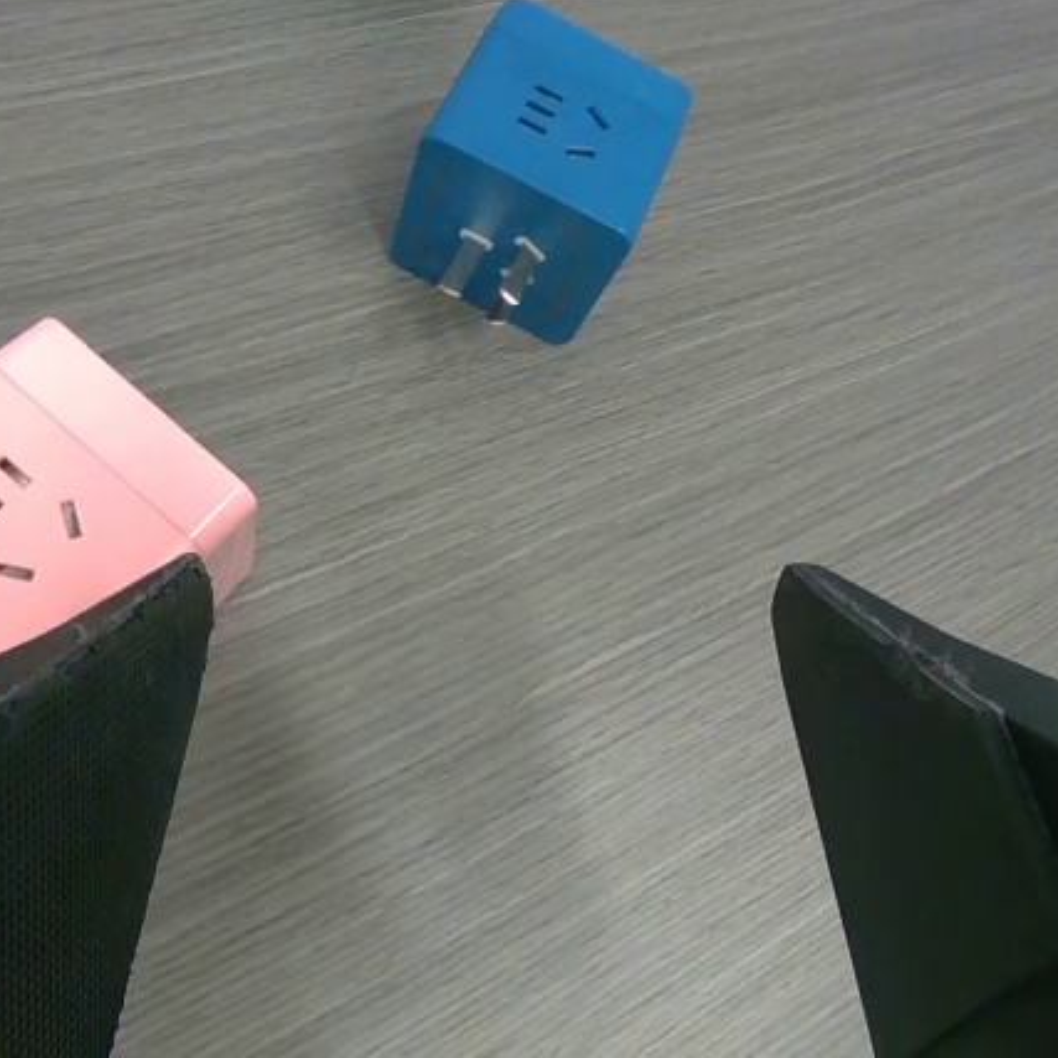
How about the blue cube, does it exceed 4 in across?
No.
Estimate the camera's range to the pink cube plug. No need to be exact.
7 in or so.
